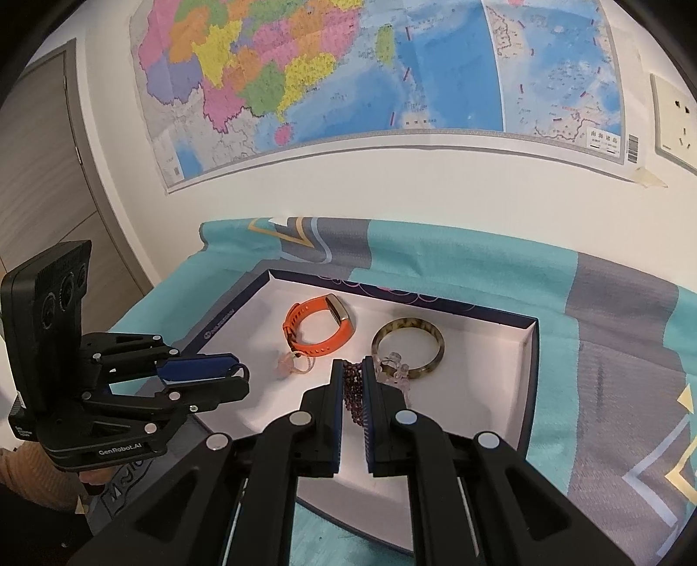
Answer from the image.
Query: Is the orange watch narrow enough to fit in a gripper that opens to 5 centimetres? Reply YES or NO.
Result: NO
Query: The orange watch stays where it is. Does the box @ [482, 385] need to be moved left or right to reach it?
Result: Left
